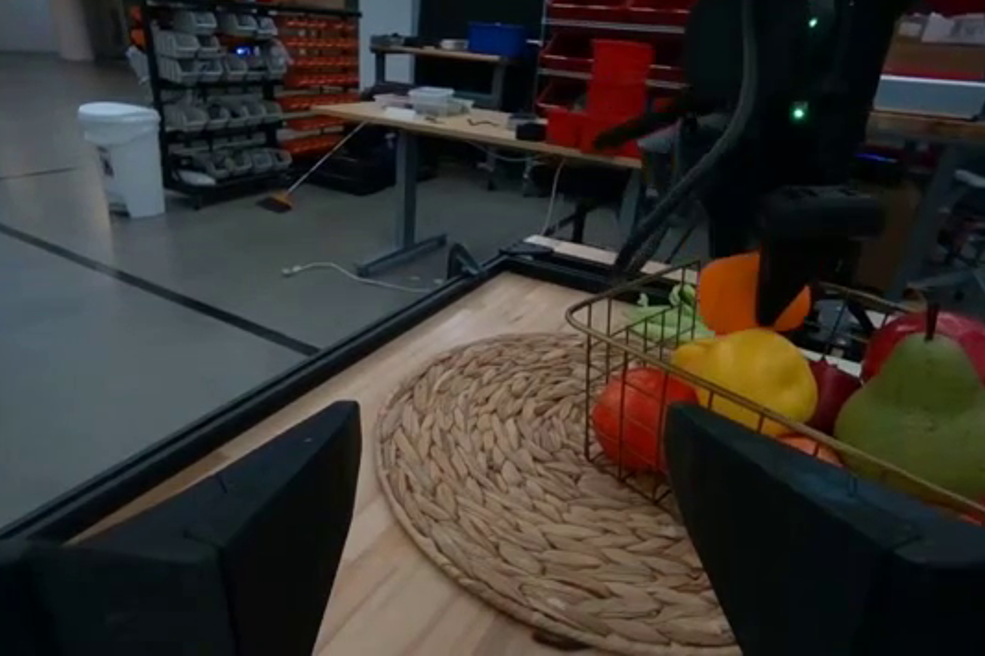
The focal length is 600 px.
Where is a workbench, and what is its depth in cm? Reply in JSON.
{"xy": [425, 126], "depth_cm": 256.4}
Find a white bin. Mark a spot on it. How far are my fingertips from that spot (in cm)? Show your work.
Where the fingertips would meet: at (523, 433), depth ≈ 11.0 cm
White bin: at (122, 148), depth ≈ 343.4 cm
Ahead = object depth - fingertip depth = 343.4 - 11.0 = 332.4 cm
Right of the fingertips ≈ -200.6 cm
Down from the fingertips ≈ -106.1 cm
Straight-line distance = sqrt(ahead^2 + right^2 + down^2) = sqrt(332.4^2 + (-200.6)^2 + (-106.1)^2) = 402.5 cm
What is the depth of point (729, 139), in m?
0.365
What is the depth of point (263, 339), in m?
2.420
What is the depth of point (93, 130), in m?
3.359
